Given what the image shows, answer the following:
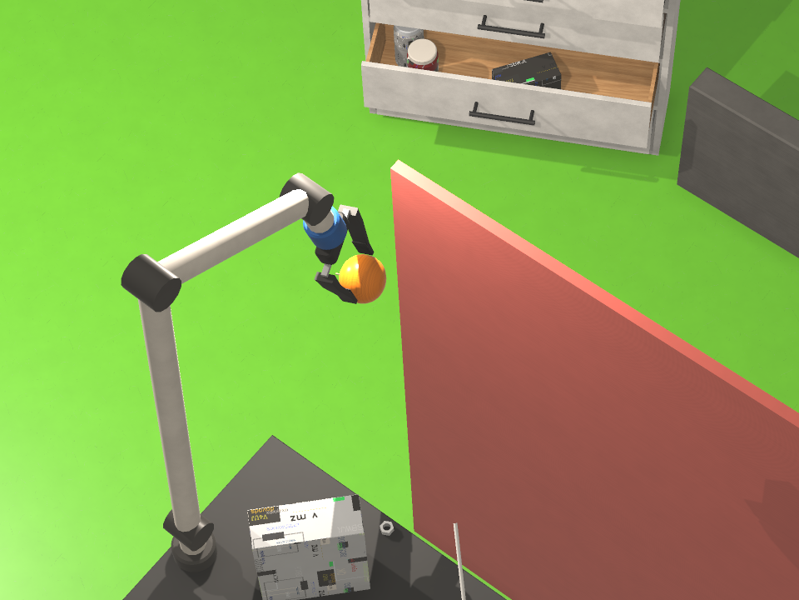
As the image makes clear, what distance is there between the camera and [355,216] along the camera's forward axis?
10.892ft

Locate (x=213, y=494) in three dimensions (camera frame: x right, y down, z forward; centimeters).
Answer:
(-38.1, 39.8, 461.5)

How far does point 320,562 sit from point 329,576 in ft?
0.174

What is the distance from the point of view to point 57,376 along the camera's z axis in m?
4.772

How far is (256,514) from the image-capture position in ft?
10.896

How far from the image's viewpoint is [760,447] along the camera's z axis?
3.318 m

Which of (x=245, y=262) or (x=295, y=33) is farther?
(x=295, y=33)

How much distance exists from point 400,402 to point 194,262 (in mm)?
1822

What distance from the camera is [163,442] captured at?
319.5cm

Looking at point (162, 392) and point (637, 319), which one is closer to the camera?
point (162, 392)

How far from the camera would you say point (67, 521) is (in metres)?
4.595

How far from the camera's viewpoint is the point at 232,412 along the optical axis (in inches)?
185.50

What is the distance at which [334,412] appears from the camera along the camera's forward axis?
4705mm

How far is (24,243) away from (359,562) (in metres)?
1.814

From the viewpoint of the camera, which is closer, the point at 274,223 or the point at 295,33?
the point at 274,223

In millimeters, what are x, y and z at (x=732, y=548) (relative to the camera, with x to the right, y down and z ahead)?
(537, 400, 3632)

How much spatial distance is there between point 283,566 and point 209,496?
127.5 centimetres

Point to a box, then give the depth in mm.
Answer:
[310, 548], 3318 mm
